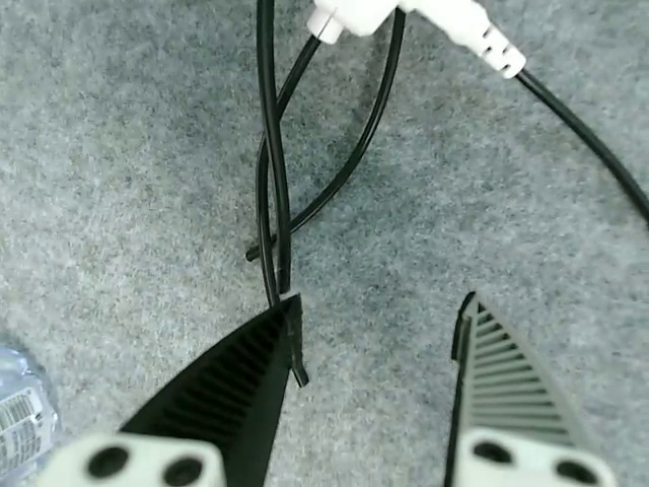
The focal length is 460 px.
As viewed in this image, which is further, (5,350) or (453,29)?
(5,350)

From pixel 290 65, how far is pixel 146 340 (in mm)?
119

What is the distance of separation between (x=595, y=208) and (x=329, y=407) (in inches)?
4.34

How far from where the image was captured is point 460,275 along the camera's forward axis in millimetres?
149

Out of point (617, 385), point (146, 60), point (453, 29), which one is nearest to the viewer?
point (453, 29)

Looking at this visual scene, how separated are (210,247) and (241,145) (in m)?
0.04

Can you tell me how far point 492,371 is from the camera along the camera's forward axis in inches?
3.70

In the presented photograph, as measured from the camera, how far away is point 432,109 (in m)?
0.14

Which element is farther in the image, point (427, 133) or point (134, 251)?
point (134, 251)

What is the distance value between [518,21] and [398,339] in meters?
0.10

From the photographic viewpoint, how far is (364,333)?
16.1cm

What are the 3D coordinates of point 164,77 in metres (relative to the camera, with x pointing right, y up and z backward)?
(-0.058, 0.061, -0.166)

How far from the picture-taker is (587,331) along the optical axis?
14.2 centimetres

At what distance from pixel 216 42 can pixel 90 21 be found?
0.173 feet

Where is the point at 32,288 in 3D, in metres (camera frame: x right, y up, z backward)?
(-0.124, -0.018, -0.195)

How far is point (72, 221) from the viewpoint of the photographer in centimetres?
18.5

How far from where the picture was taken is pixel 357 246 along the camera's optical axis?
0.16 metres

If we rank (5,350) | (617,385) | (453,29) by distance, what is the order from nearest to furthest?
(453,29), (617,385), (5,350)

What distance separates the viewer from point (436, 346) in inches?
6.09

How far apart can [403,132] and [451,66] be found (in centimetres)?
2.4

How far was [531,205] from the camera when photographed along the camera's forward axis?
14.0cm

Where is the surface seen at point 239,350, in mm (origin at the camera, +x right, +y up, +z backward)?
(-19, -23, -102)

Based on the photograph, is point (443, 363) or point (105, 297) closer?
point (443, 363)
